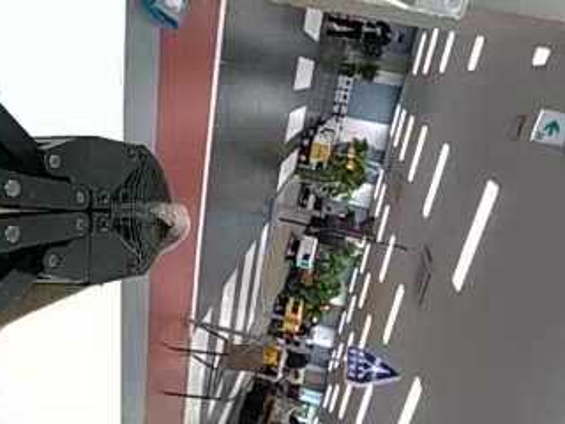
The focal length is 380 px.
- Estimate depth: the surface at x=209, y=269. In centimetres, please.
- The depth is 405.8 centimetres.
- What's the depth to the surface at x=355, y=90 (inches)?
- Its depth is about 553.1 inches.
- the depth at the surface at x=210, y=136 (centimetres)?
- Approximately 326.2 centimetres.
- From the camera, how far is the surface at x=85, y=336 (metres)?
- It's roughly 0.611 metres from the lens.
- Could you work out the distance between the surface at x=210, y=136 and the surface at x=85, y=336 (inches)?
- Close to 110.0 inches.
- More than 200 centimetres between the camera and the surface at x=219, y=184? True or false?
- true
